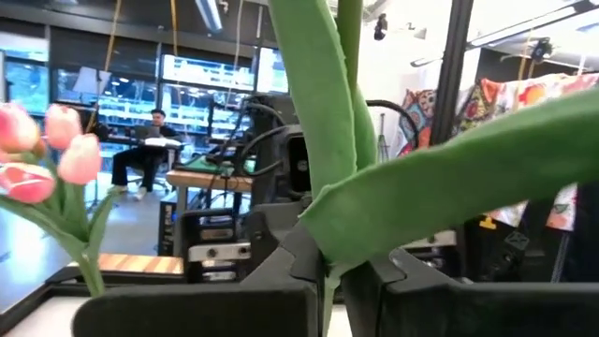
### I want to know how far the spot at (251, 65) is from the camera. Measure in inches.
154.2 in

### I want to know how far the spot at (69, 183) is from the camera. Measure in inches.
11.5 in

### I want to know how far the spot at (376, 253) is from the camera. Measure in inches.
2.7 in

### I want to know how far the spot at (119, 139) is from the camera. Measure in inches.
139.7 in

### I want to know how far the spot at (9, 199) is from the camera. Measure in inches.
10.6 in

### I want to know how far the spot at (291, 26) is from the camera. Measure in inches.
3.3 in

### please estimate depth for the spot at (380, 77)
Measure in inches.
162.1 in

### Q: distance between the spot at (9, 199) and the spot at (119, 139) (inches)?
150.0 in

